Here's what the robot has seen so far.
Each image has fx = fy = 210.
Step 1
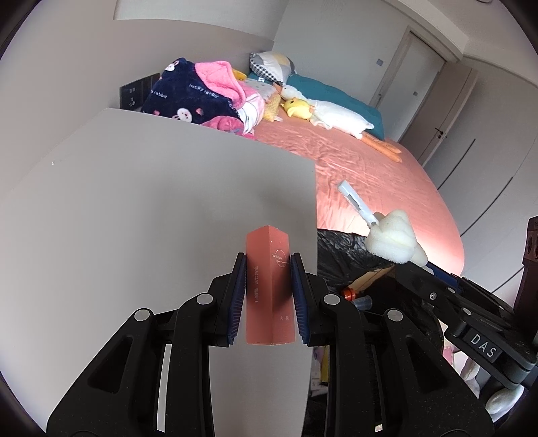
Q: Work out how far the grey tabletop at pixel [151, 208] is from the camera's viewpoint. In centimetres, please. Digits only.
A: 20.7
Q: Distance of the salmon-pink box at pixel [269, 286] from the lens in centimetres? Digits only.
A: 9.8
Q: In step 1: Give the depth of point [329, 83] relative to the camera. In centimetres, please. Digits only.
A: 232.3
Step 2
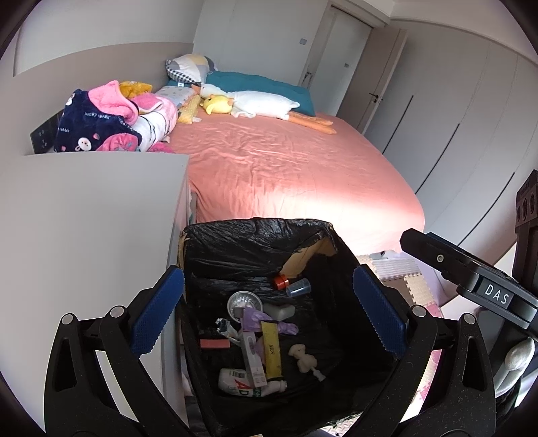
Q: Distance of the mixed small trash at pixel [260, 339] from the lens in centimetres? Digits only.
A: 38.5
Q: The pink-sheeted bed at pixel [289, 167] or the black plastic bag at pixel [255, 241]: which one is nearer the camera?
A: black plastic bag
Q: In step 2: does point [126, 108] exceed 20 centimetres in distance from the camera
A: yep
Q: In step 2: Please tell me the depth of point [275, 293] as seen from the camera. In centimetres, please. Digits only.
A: 50.7
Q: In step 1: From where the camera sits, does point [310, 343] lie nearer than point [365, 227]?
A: yep
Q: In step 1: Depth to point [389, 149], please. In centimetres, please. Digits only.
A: 140.8
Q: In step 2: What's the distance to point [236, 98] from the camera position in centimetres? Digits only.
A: 130.5
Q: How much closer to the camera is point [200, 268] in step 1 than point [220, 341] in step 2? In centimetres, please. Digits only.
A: 19.3
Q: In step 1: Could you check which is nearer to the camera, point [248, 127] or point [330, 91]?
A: point [248, 127]
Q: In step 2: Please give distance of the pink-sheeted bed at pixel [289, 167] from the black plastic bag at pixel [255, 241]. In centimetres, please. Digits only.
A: 65.1
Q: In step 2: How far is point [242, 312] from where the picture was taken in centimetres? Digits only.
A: 41.8
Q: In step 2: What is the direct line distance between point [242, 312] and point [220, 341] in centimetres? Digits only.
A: 8.3
